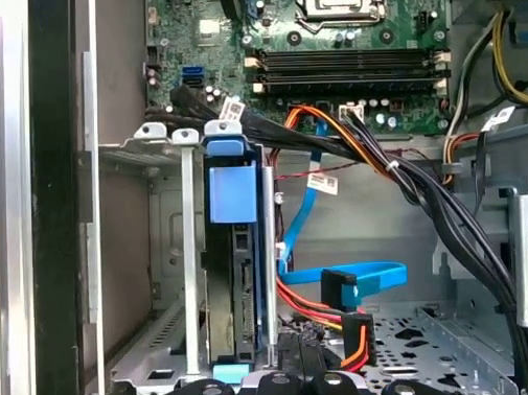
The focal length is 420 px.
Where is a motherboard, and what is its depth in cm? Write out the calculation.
Location: (272, 22)
Endpoints: (147, 33), (445, 33)
Apparent size = 445 - 147 = 298 px
Actual size ~ 24.1 cm
Depth = focal length * actual size / apparent size = 420 * 24.1 / 298 = 34.0 cm
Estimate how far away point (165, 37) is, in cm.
33.3
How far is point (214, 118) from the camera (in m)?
0.270
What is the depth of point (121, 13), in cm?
28.7
